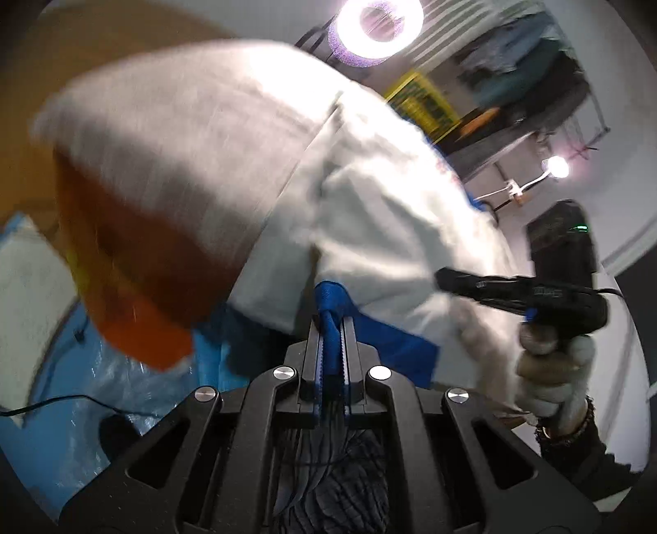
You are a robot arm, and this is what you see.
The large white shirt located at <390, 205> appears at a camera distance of 7.3in.
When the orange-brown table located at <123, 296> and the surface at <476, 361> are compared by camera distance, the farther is the orange-brown table located at <123, 296>.
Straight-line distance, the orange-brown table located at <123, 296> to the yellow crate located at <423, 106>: 49.1in.
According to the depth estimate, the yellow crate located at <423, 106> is 37.2in from the camera.
